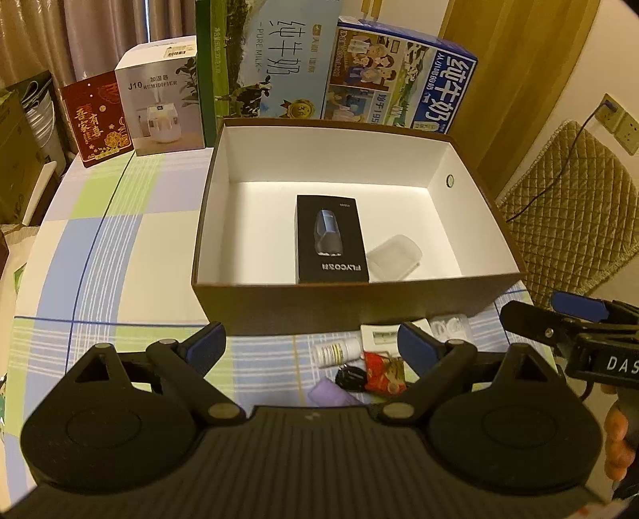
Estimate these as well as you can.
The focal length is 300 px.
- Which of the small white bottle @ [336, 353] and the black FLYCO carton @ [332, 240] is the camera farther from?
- The black FLYCO carton
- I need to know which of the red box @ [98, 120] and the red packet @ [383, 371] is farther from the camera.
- The red box
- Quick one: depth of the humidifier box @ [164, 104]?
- Approximately 39 centimeters
